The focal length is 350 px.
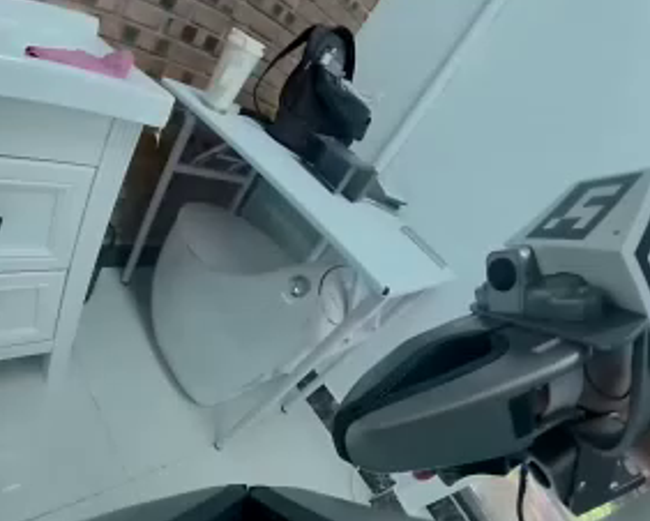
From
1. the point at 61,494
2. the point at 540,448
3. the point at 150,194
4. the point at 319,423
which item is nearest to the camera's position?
the point at 540,448

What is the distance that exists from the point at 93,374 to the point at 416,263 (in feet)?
3.134

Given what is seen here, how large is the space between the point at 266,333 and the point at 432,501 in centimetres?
104.1

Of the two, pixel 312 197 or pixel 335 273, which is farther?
pixel 335 273

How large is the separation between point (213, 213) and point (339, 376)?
0.799 meters

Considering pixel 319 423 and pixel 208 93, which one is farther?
pixel 319 423

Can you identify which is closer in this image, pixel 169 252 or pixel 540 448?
pixel 540 448

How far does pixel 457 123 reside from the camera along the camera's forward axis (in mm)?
1214

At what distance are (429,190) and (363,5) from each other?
0.829 metres

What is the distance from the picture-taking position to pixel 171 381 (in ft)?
3.364

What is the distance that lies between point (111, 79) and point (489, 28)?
130.0 centimetres

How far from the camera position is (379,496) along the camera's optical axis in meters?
1.237

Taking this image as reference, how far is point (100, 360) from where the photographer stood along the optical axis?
2.940ft

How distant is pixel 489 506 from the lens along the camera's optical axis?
1.155 m

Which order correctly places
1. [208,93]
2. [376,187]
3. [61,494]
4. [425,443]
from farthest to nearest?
[376,187] > [208,93] > [61,494] > [425,443]

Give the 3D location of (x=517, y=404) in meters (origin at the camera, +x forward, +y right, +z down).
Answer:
(0.123, 0.076, 0.052)

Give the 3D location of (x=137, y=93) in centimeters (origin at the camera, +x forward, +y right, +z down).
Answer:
(44.1, -25.9, -25.5)

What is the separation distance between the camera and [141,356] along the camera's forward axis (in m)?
1.020

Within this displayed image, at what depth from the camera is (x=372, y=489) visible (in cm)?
126.6

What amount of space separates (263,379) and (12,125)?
0.803 m

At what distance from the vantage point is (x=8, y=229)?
0.427 m

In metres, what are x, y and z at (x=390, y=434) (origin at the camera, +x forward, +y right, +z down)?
(0.122, 0.027, 0.064)

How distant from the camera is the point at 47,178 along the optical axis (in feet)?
1.439
